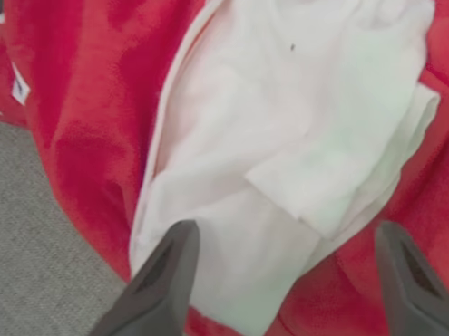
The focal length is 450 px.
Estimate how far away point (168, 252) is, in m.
0.094
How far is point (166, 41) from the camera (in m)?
0.126
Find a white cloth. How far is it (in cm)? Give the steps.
Pixel: (299, 108)
Edges: (168, 79), (392, 190)
Apparent span = sqrt((392 - 168)**2 + (190 - 79)**2) = 250 px
Actual span ~ 6.5 cm
Depth = focal length * actual span / apparent span = 450 * 6.5 / 250 = 11.7 cm
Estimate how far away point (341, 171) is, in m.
0.099
